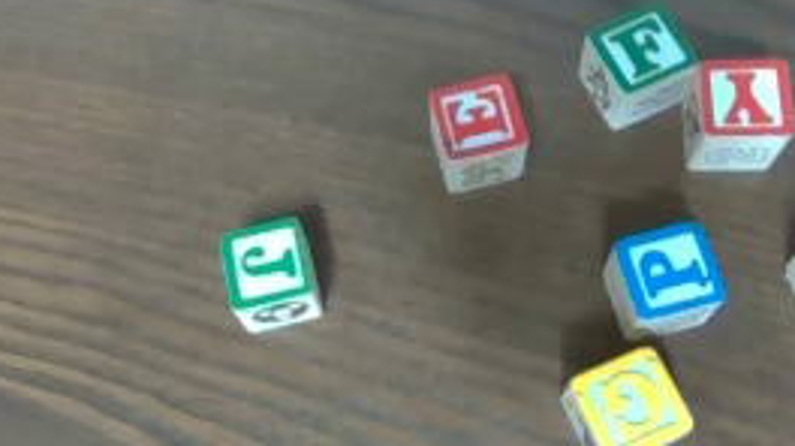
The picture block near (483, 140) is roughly 1.3 in across.
